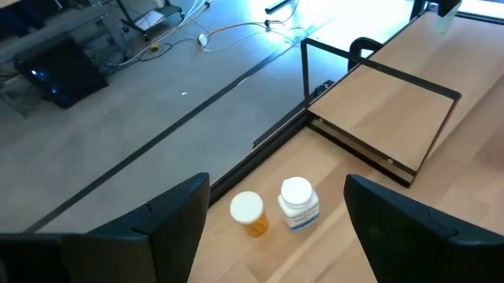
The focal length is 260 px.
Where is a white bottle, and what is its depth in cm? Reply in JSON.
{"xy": [298, 199], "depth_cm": 31.4}
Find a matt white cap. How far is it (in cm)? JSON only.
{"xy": [247, 205], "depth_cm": 33.9}
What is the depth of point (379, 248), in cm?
8.2
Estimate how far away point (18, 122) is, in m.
2.311
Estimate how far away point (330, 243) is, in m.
0.351
